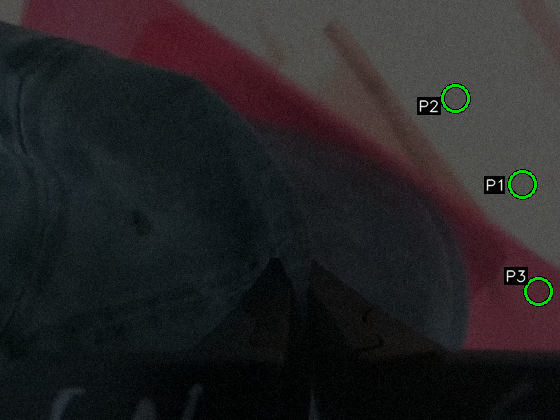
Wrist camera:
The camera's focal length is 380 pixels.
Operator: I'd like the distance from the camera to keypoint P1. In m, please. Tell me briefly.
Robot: Approximately 0.19 metres.
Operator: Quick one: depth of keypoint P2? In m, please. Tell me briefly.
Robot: Around 0.19 metres.
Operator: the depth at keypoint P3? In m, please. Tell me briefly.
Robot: Roughly 0.20 metres.
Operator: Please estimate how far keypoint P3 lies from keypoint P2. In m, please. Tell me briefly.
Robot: Estimated: 0.11 metres.
